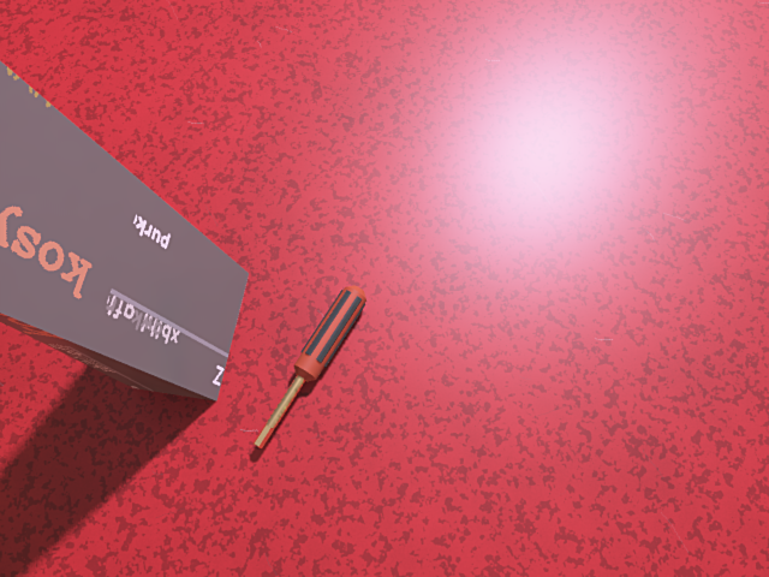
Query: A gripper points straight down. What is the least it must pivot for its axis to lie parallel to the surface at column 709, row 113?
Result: about 90°
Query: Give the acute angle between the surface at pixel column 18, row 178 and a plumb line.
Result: about 15°
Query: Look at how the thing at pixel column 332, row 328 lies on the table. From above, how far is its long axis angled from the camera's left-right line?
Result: about 59°
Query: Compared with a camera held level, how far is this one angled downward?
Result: about 69°
